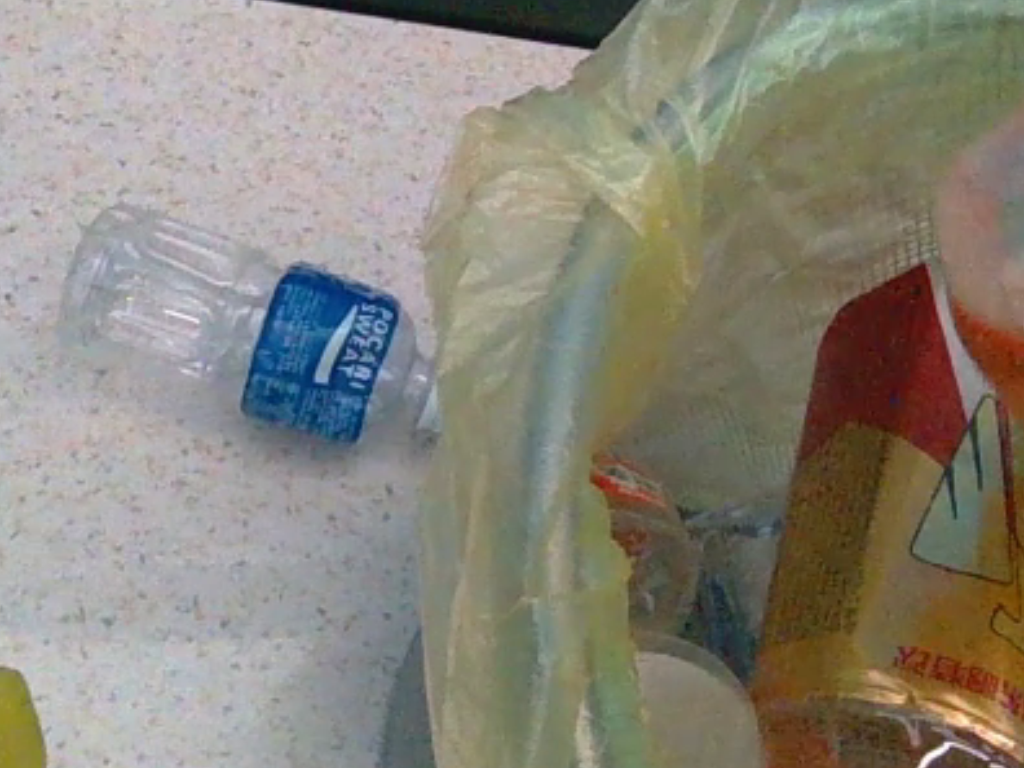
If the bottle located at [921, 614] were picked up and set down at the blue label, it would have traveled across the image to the left.
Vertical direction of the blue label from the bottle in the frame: up
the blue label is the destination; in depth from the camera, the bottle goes farther
